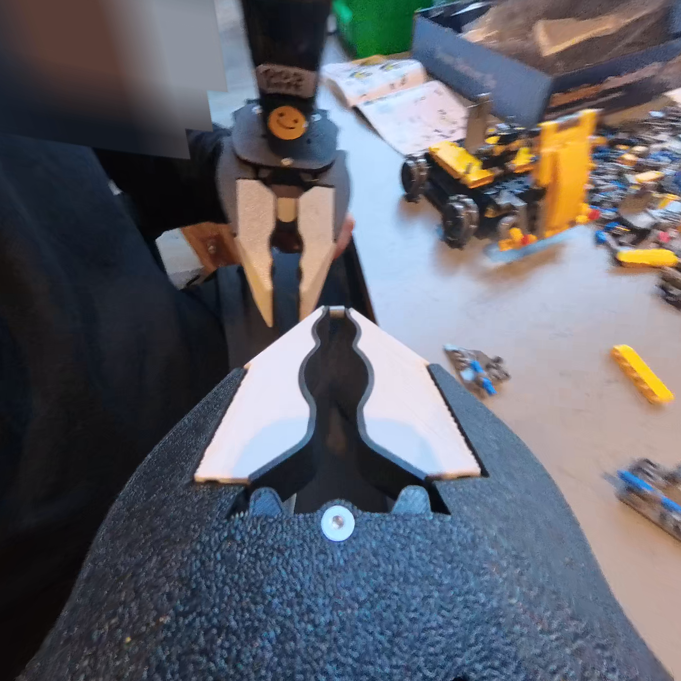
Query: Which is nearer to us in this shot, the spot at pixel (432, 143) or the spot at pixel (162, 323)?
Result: The spot at pixel (162, 323)
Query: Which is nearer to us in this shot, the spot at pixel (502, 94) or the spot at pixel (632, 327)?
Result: The spot at pixel (632, 327)
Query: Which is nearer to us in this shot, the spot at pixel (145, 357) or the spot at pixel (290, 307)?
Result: The spot at pixel (145, 357)
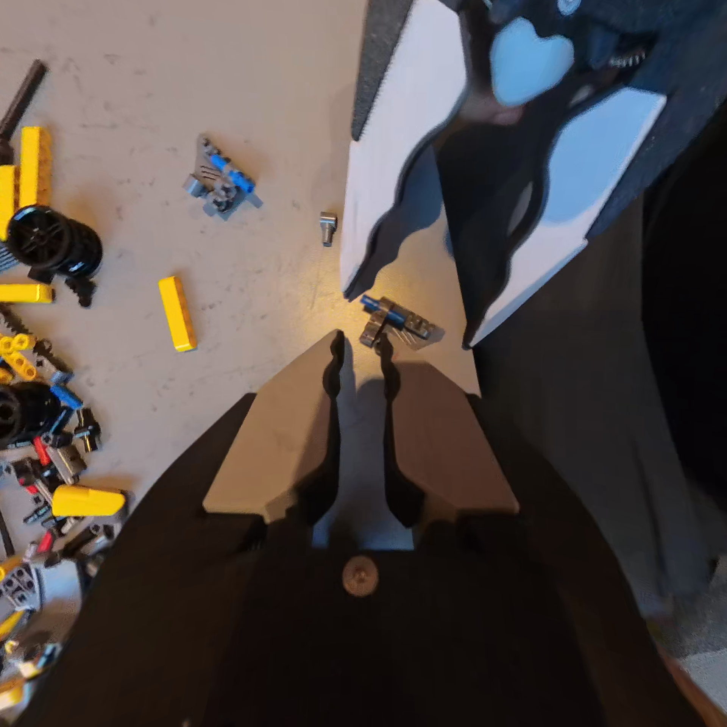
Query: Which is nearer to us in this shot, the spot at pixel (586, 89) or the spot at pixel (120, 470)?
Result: The spot at pixel (586, 89)
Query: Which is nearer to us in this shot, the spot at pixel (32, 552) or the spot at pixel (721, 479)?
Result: The spot at pixel (32, 552)
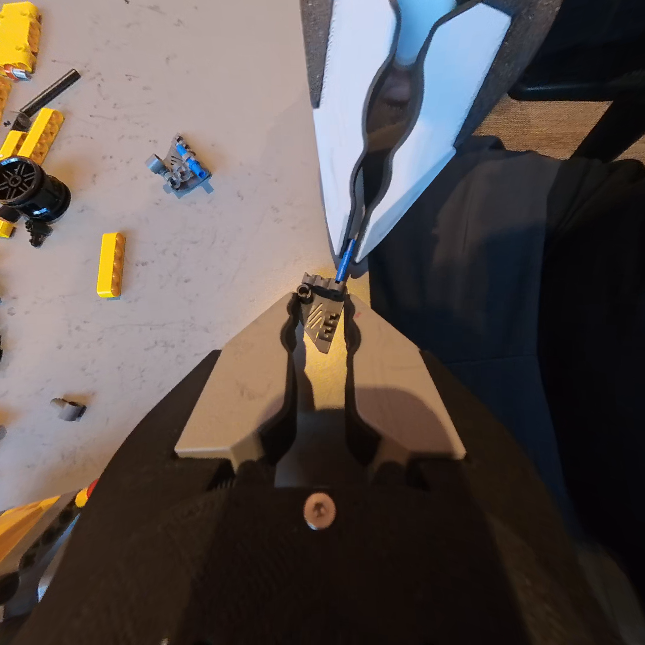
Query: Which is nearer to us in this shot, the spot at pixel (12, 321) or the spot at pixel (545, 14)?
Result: The spot at pixel (545, 14)
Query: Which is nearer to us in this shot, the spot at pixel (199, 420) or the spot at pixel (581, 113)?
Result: The spot at pixel (199, 420)
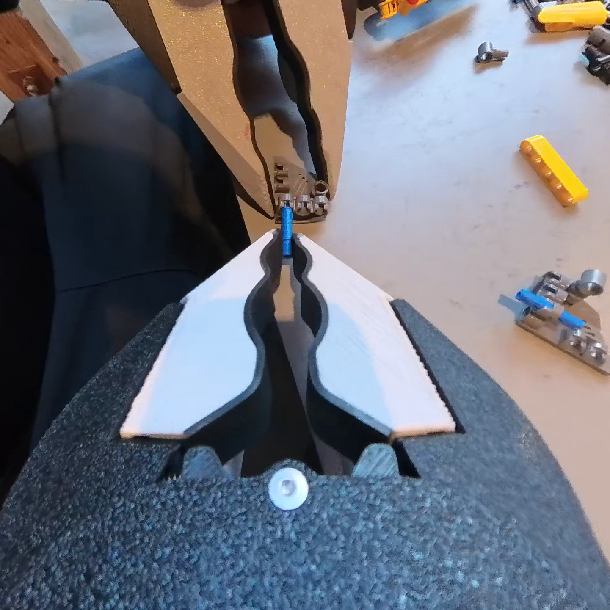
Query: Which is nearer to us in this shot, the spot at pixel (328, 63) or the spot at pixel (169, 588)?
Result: The spot at pixel (169, 588)
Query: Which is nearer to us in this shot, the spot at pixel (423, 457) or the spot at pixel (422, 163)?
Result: The spot at pixel (423, 457)
